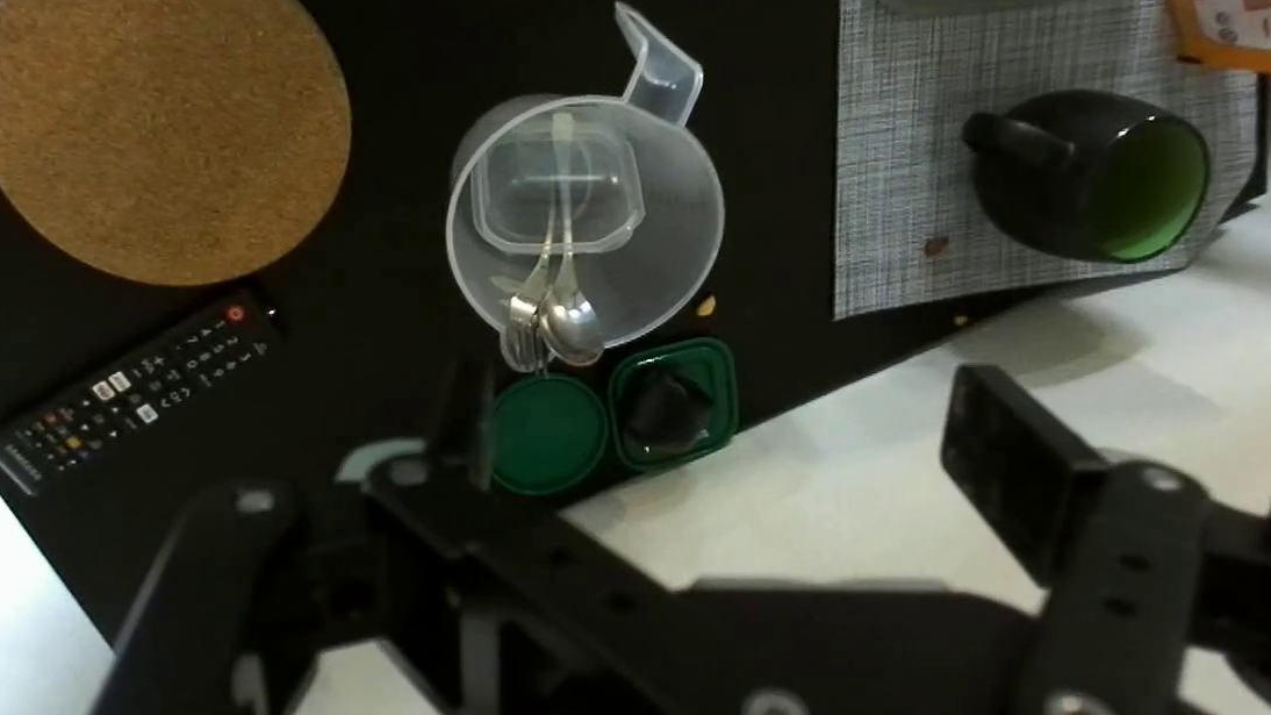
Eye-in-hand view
Operator: How wide is the black remote from the gripper's point of view? Measure in cm. Return JSON.
Robot: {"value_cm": 4.3}
Operator: At what distance from the camera does the black remote appear? Measure in cm. Return JSON.
Robot: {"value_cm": 48.9}
Operator: What would a ruler say the black remote is, lengthwise? Measure in cm. Return JSON.
Robot: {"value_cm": 17.0}
Operator: The black remote at x=134, y=393 to the green lid at x=552, y=426, how far? Measure in cm. Return JSON.
Robot: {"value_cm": 25.3}
